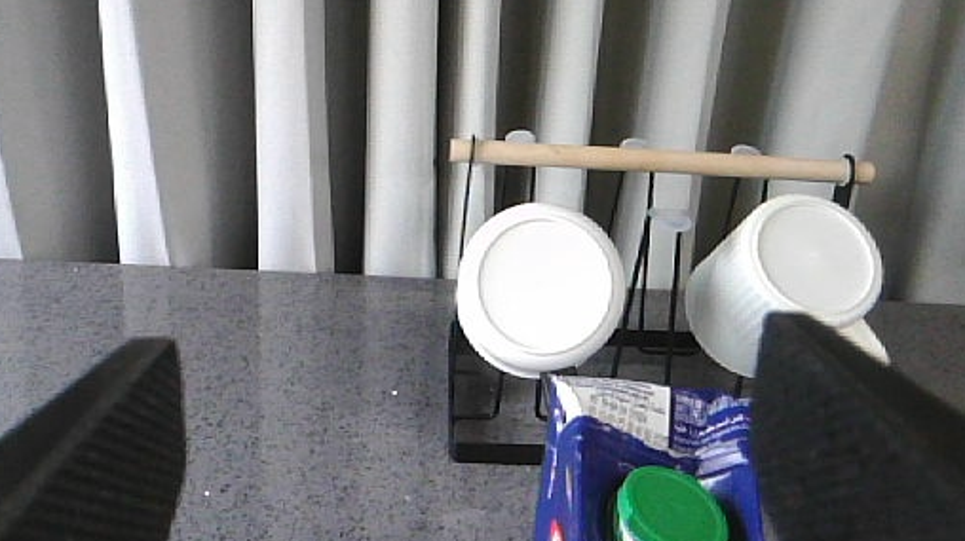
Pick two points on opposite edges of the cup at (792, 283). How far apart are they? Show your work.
Physical size ≈ 11.0 cm
Edge pixels: (686, 295), (883, 273)
Apparent size = √((883 − 686)² + (295 − 273)²) = 198 px
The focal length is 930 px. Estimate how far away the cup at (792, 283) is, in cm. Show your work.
Depth = focal length × physical size / apparent size = 930 × 11.0 / 198 = 51.7 cm
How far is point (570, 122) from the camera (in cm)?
66.7
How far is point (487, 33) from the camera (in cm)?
63.8
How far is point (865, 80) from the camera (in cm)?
65.0
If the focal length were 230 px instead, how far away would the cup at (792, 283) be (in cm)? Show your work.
Depth = focal length × physical size / apparent size = 230 × 11.0 / 198 = 12.8 cm
